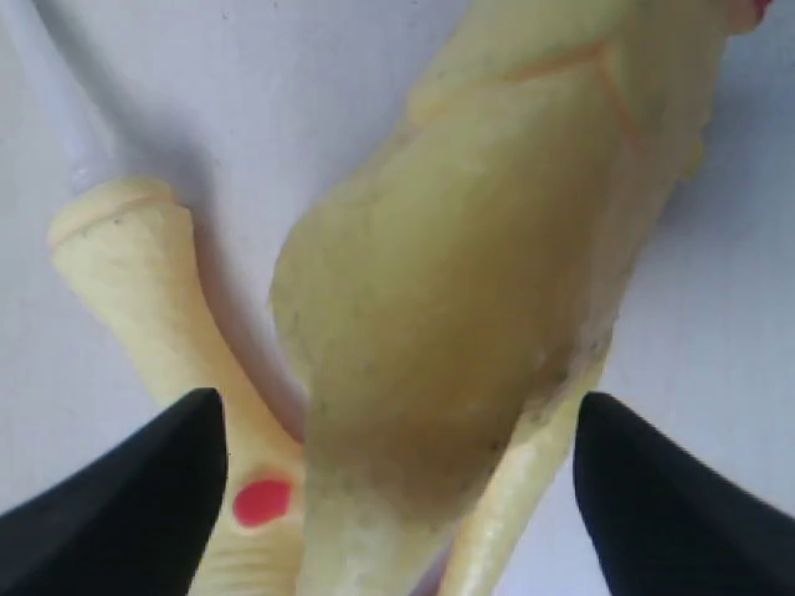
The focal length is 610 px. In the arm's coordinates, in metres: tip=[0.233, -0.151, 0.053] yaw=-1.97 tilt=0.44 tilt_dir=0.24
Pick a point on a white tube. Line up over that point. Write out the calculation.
White tube: pixel (51, 80)
Where the gripper would land: (404, 432)
Gap right in the image ~ -0.140 m
Gap up in the image ~ 0.096 m
Image right, in the arm's axes = (cos(yaw), sin(yaw)) = (cos(-1.97), sin(-1.97)) = (-0.389, -0.921)
Image up, in the arm's axes = (-sin(yaw), cos(yaw)) = (0.921, -0.389)
Move = gap right * image right + gap up * image up = -0.140 * (-0.389, -0.921) + 0.096 * (0.921, -0.389) = (0.143, 0.092) m
New position = tip + move = (0.233, -0.151) + (0.143, 0.092) = (0.376, -0.059) m
Distance to move = sqrt(0.143**2 + 0.092**2) = 0.170 m
Lined up already (within 0.02 m)? 0.170 >= 0.02, so no
